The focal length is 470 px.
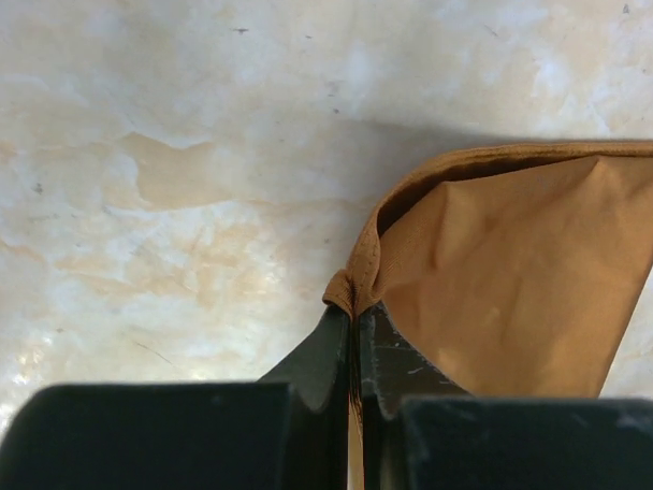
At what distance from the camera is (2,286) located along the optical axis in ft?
0.59

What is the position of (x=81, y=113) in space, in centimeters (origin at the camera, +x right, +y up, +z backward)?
(-8.2, 4.4, -16.0)

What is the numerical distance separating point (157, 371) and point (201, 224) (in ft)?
0.25

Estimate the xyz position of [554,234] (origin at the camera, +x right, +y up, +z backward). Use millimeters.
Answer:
(118, 5, -232)

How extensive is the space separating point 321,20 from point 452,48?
54 millimetres

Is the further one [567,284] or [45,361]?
[567,284]

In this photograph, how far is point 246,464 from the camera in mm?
30

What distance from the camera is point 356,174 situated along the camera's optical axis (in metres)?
0.20

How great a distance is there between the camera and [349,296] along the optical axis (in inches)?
5.38

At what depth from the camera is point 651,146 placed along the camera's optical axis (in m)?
0.23

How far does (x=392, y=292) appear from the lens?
0.725 ft

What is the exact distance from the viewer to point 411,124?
191 millimetres

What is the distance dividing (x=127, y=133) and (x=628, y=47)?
21.5 centimetres

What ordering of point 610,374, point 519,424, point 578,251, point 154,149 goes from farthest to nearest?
1. point 610,374
2. point 578,251
3. point 154,149
4. point 519,424

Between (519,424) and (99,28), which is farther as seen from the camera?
(99,28)

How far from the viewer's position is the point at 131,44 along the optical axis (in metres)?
0.15

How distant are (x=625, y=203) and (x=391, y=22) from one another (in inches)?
6.31

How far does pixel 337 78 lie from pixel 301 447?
6.18 inches

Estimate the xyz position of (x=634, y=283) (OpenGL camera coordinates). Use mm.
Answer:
(183, -23, -262)

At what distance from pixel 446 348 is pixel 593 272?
3.67 inches

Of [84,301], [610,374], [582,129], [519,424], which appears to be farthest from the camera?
[610,374]

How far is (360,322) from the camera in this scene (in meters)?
0.12

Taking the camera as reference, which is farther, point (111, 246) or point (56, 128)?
point (111, 246)
